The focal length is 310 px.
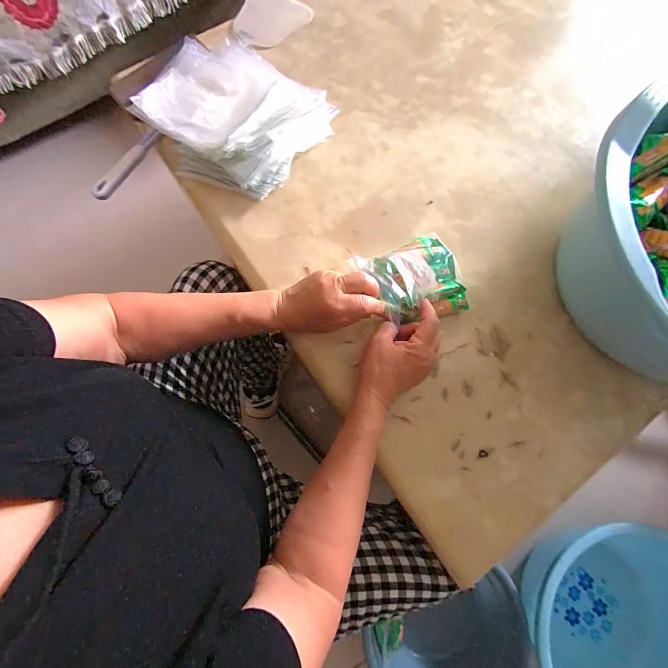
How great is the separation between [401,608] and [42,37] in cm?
135.2

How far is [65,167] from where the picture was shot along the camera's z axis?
40.33 inches

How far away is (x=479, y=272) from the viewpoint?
1.427 feet

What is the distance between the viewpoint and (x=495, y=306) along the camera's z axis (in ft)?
1.38

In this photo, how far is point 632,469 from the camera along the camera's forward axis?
35.21 inches

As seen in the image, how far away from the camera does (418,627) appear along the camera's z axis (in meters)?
0.77

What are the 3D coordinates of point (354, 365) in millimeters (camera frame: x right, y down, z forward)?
(26, 41, 406)

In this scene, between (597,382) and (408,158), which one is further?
(408,158)

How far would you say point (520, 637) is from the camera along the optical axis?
71.2cm

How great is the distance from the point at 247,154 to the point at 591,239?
0.45 metres

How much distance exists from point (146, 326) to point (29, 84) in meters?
0.99

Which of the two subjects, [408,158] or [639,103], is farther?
[408,158]

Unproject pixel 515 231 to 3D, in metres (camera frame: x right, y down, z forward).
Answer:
(0.256, -0.145, 0.442)

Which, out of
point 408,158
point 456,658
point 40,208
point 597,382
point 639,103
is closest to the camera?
point 639,103

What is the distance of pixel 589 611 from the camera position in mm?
758

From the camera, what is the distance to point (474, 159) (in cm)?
47.0

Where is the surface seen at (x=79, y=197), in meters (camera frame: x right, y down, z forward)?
(-0.875, -0.469, 1.077)

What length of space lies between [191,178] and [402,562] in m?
0.60

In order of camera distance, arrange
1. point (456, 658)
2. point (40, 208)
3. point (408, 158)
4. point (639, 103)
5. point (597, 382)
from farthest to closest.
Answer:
point (40, 208), point (456, 658), point (408, 158), point (597, 382), point (639, 103)

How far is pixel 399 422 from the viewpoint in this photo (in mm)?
386

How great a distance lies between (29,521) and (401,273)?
0.38 meters

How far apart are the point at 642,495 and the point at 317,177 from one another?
3.882 feet
